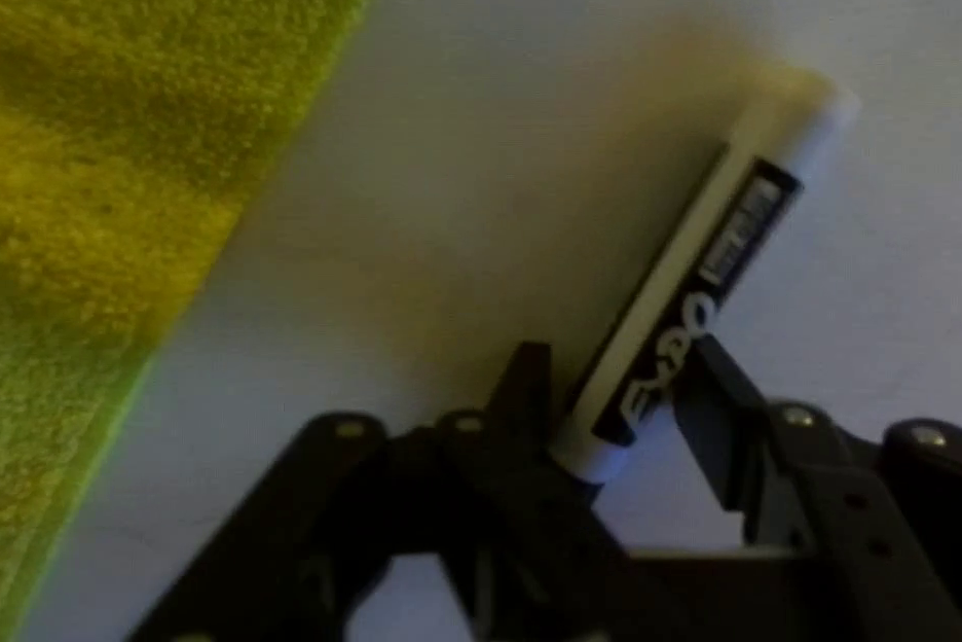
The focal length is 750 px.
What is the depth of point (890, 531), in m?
0.091
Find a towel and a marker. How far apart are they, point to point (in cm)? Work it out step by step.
Towel: pixel (78, 46), depth ≈ 13.2 cm
Marker: pixel (800, 113), depth ≈ 14.1 cm
Difference across the image ≈ 13.1 cm
Depth difference = 14.1 − 13.2 = 0.9 cm
Distance = √(difference across the image² + depth difference²) = √(13.1² + 0.9²) = 13.1 cm
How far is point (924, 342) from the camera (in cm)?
17.5
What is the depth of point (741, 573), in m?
0.092
